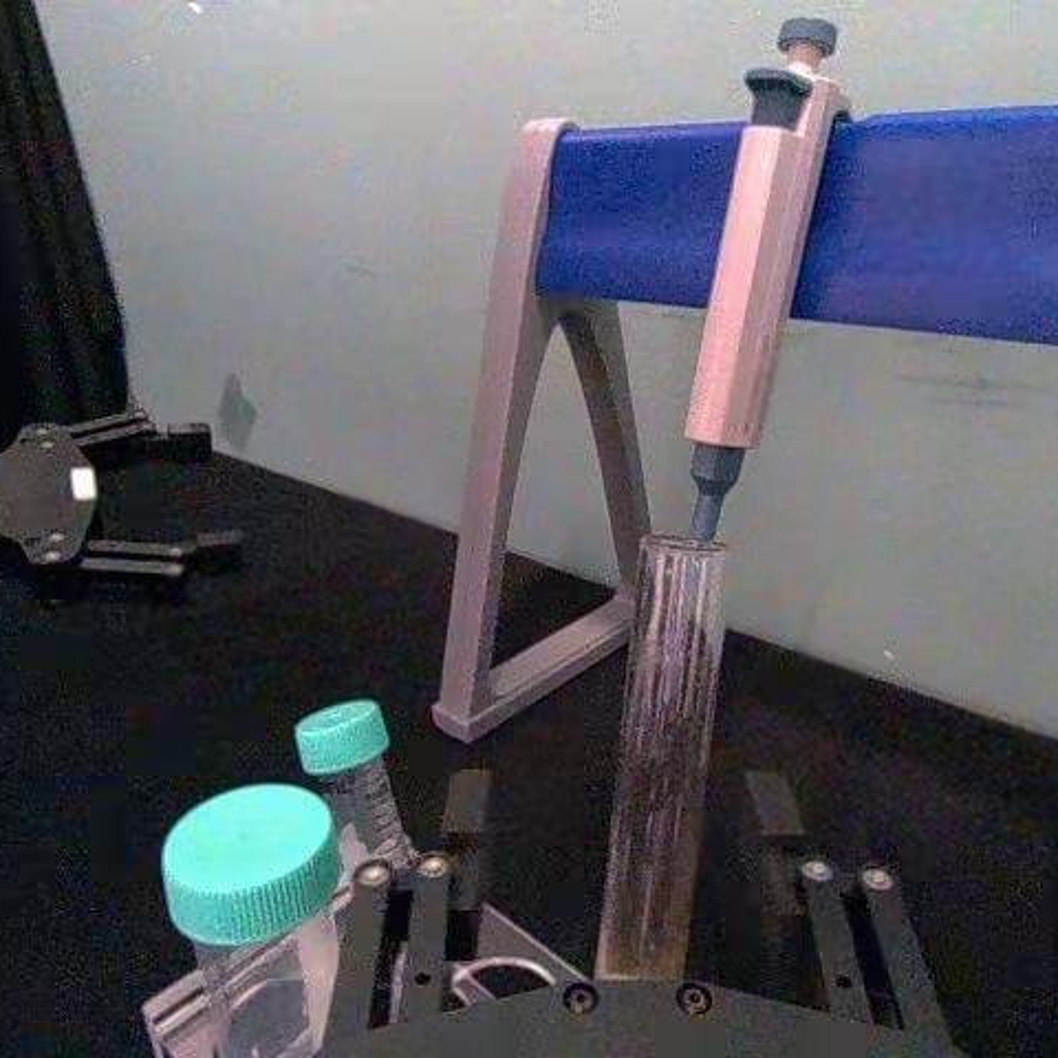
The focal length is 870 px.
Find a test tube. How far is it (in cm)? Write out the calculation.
Pixel: (675, 660)
Edges: (620, 755), (705, 765)
Size in the image = sqrt((705 - 620)^2 + (765 - 755)^2) = 86 px
Actual size ≈ 1.6 cm
Distance from the camera = focal length * actual size / size in the image = 870 * 1.6 / 86 = 16.2 cm
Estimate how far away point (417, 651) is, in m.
0.487
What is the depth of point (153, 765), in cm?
39.2
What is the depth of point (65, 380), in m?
0.885
